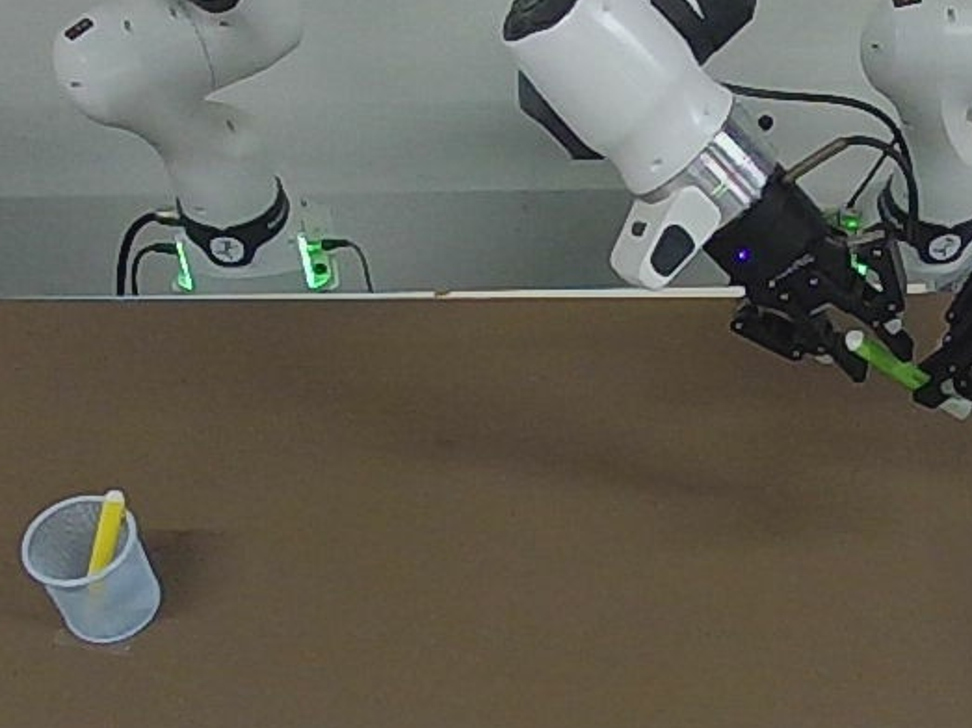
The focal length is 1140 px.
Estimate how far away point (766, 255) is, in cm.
74.6
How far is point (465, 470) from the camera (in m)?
1.10
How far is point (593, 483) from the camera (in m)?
1.10
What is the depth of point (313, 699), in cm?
96.1
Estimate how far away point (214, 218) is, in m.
1.26
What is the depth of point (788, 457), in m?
1.11
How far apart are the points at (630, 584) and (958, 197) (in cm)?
60.9
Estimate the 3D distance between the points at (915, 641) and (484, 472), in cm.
42.9
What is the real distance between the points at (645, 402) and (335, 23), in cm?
89.1
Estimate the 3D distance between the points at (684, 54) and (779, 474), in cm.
49.3
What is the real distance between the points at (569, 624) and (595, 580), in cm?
5.3
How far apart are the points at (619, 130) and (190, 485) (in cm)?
59.6
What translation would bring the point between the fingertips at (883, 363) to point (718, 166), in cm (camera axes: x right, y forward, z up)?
-13.6, -13.1, 10.5
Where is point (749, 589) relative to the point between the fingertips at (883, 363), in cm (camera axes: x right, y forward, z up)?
-7.3, 19.1, -17.9
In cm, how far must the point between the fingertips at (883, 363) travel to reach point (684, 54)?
27.3
